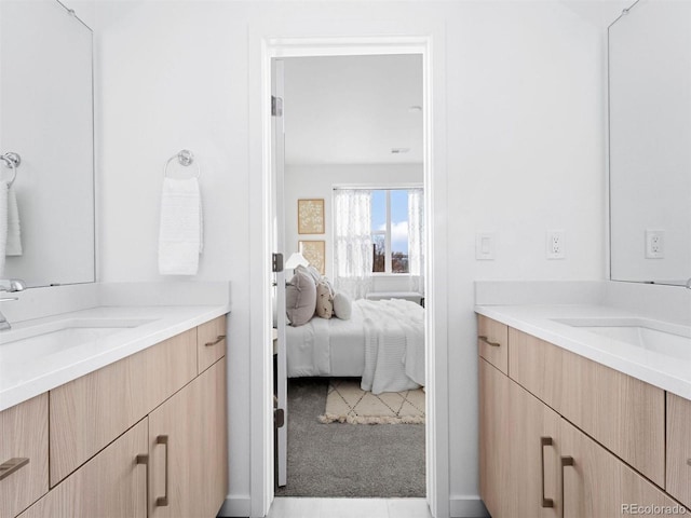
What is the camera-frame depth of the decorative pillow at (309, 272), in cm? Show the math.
Edges: (295, 267), (322, 280)
Actual size across the line of sight ≈ 27.6 cm
Apparent size = √((322 − 295)² + (280 − 267)²) = 30 px
Focal length ≈ 420 px
Depth = focal length × actual size / apparent size = 420 × 27.6 / 30 = 386.4 cm
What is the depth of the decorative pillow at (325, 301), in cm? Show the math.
Edges: (324, 279), (324, 319)
Actual size across the line of sight ≈ 35.2 cm
Apparent size = 319 − 279 = 40 px
Depth = focal length × actual size / apparent size = 420 × 35.2 / 40 = 369.6 cm
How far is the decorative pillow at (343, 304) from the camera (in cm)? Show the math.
Edges: (342, 293), (342, 320)
Actual size across the line of sight ≈ 23.7 cm
Apparent size = 320 − 293 = 27 px
Depth = focal length × actual size / apparent size = 420 × 23.7 / 27 = 368.7 cm
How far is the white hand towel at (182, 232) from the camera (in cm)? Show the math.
Edges: (180, 178), (179, 275)
Actual size across the line of sight ≈ 39.1 cm
Apparent size = √((180 − 179)² + (275 − 178)²) = 97 px
Depth = focal length × actual size / apparent size = 420 × 39.1 / 97 = 169.3 cm
